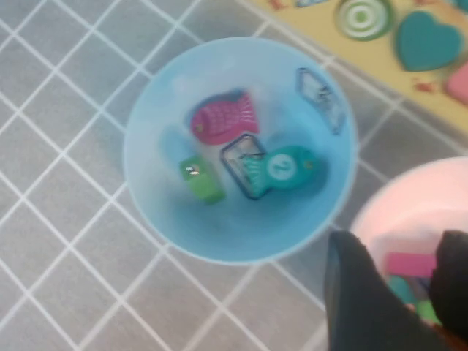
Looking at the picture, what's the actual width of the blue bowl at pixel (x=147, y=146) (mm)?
Probably around 123 millimeters.
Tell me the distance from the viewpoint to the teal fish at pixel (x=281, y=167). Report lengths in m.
I'd say 0.249 meters.
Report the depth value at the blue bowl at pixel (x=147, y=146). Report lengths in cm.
25.5 centimeters, roughly.
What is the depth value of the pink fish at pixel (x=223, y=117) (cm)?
The camera is 26.6 centimeters from the pink fish at pixel (x=223, y=117).
